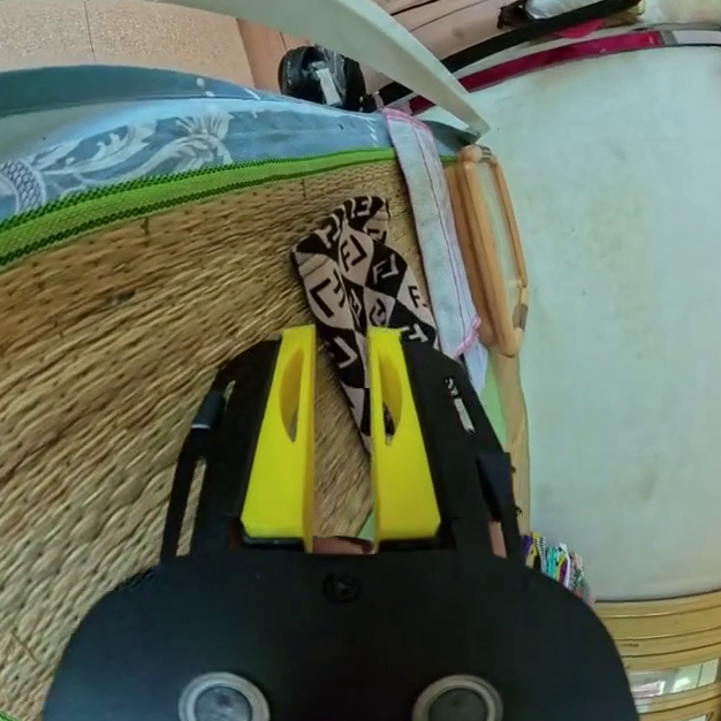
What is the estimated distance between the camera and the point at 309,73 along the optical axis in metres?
0.516

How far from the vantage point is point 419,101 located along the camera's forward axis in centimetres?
68.6

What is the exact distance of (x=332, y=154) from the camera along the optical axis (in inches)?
9.90

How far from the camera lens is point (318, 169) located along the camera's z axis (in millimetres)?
235

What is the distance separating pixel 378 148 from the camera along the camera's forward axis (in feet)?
1.048
